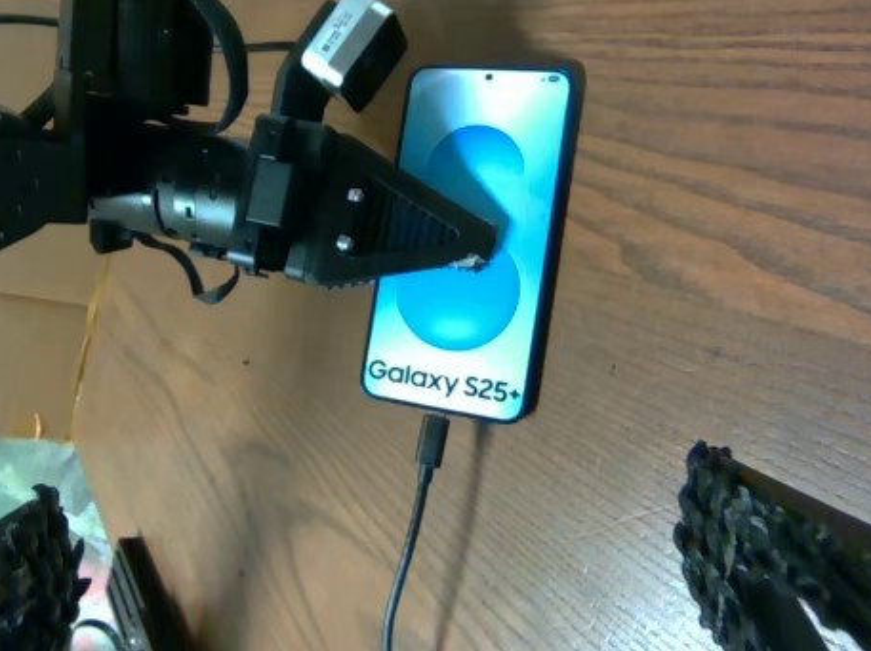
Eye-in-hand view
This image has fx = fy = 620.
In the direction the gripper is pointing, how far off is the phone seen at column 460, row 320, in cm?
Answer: 18.3
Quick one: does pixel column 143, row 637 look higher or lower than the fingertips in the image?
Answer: lower
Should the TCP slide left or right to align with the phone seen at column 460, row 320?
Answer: right
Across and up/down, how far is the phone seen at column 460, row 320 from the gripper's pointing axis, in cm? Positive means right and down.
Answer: 4.7, 5.2
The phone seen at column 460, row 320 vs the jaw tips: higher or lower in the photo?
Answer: higher
